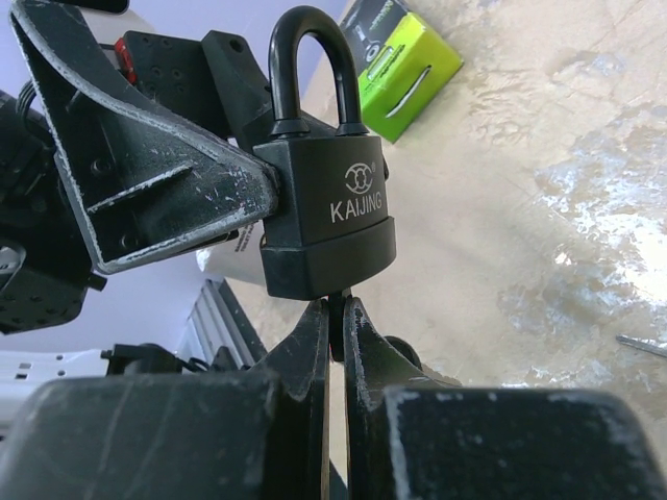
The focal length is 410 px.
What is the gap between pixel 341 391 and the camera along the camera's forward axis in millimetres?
355

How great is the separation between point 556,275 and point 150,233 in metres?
0.21

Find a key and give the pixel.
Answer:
[336,318]

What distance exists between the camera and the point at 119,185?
0.15 m

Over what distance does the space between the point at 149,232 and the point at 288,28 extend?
3.41 inches

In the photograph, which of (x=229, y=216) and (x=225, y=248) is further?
(x=225, y=248)

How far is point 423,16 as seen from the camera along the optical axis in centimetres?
44.8

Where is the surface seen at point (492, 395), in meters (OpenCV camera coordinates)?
(0.012, 0.011, 0.033)

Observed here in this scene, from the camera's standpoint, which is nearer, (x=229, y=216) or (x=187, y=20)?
(x=229, y=216)

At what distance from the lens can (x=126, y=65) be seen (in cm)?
17.9

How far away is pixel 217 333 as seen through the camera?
0.62m

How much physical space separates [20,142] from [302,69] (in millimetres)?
535

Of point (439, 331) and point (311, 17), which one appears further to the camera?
point (439, 331)

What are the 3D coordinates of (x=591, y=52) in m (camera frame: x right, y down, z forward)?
(0.163, -0.133, 0.265)

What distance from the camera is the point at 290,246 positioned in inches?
4.75

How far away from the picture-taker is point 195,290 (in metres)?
0.73

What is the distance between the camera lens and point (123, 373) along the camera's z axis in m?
0.40

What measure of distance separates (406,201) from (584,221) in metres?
0.16
